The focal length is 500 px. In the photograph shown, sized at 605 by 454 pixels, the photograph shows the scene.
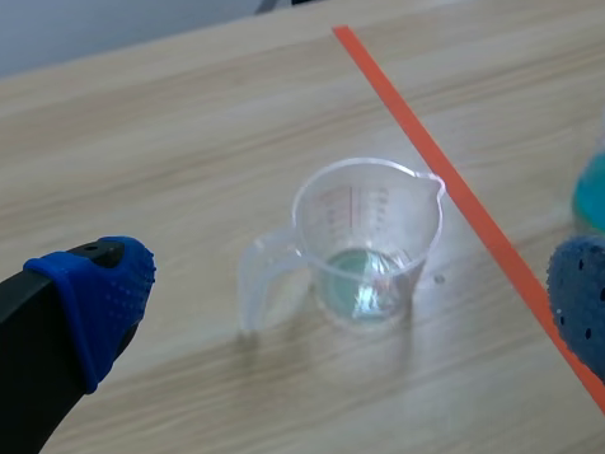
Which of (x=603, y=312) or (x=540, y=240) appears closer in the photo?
(x=603, y=312)

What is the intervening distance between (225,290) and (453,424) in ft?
0.612

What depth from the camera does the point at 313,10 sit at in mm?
614

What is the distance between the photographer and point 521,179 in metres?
0.435

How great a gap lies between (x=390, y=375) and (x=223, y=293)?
0.453 feet

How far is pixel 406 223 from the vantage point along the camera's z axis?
1.184ft

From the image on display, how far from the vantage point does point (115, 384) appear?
34.2cm

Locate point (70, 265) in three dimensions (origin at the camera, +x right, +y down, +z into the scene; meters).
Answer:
(-0.040, 0.007, 0.086)

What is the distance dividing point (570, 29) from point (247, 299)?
1.596 feet

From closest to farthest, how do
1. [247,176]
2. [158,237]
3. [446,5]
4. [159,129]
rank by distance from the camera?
[158,237] < [247,176] < [159,129] < [446,5]

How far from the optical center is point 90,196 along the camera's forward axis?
0.447m

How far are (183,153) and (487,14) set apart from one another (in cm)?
39.8

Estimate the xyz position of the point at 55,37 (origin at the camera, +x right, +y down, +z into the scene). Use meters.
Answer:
(-0.448, -0.344, 0.914)

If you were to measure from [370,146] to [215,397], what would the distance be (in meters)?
0.262

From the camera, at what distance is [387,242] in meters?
0.388

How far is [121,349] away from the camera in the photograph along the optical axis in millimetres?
103

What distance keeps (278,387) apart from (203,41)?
420 millimetres

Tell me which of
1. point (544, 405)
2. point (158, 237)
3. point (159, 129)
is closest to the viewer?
point (544, 405)

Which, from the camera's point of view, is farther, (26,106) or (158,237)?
(26,106)

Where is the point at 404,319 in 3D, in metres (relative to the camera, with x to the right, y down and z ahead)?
(0.074, 0.068, 0.360)

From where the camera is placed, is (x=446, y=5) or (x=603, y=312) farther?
(x=446, y=5)

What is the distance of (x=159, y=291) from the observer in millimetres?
385

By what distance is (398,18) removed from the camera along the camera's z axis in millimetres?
595
